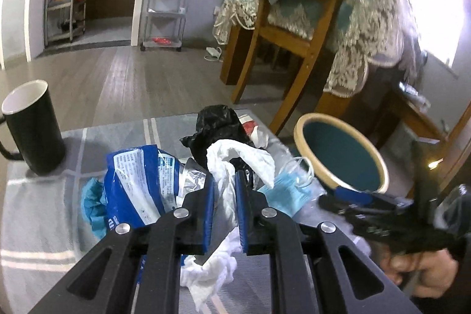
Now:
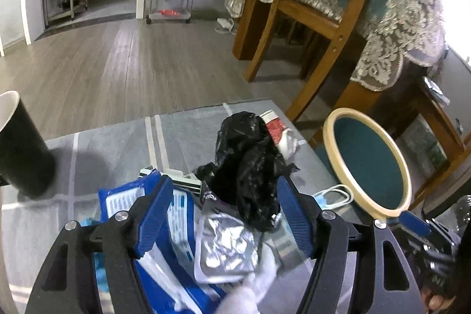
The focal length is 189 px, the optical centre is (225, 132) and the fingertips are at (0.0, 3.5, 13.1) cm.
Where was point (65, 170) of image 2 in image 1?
[74, 153]
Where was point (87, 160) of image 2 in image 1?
[94, 147]
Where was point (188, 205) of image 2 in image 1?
[175, 165]
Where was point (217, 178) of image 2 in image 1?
[198, 143]
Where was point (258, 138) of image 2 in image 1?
[229, 122]
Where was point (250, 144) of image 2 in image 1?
[222, 124]
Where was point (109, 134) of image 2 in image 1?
[113, 129]
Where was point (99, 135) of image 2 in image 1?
[105, 130]
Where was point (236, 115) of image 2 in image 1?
[212, 106]
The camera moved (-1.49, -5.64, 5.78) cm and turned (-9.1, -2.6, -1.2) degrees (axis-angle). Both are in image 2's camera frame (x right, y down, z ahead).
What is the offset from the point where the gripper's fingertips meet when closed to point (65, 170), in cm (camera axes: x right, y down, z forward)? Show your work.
In image 1: (74, 153)
Lens distortion: too large to triangulate
Estimated depth ≈ 17.6 cm
Right of the camera ≈ -20.8 cm
Down from the camera ≈ 4.9 cm
From the fingertips = (right, down, depth) − fingertips = (-20.8, 4.9, 17.6) − (0.0, 3.5, 13.1) = (-20.8, 1.4, 4.5) cm
Would the fingertips close on that exact spot? no
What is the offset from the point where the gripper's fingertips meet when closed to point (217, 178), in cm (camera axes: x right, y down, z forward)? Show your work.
In image 1: (198, 143)
Lens distortion: small
Without the rotation = (198, 143) rotated by (9.1, 2.6, 1.2) degrees = (207, 112)
Disparity in y = 112 − 178 = -66 px
Pixels from centre = 112 − 132 = -20 px
Depth = (focal length × move down − pixels from centre × move ahead) / disparity = (189 × (-5.64) − (-20) × 5.78) / (-66) = (-1065.96 − (-115.6)) / (-66) = -950.36 / (-66) = 14.4 cm
Right of the camera = (x − centre x) × depth / focal length = (217 − 225) × 14.4 / 189 = -0.6 cm
Down from the camera = (y − centre y) × depth / focal length = (178 − 132) × 14.4 / 189 = 3.5 cm
From the fingertips = (right, down, depth) − fingertips = (-0.6, 3.5, 14.4) − (0.0, 3.5, 13.1) = (-0.6, 0.0, 1.3) cm
Would the fingertips close on that exact spot? maybe
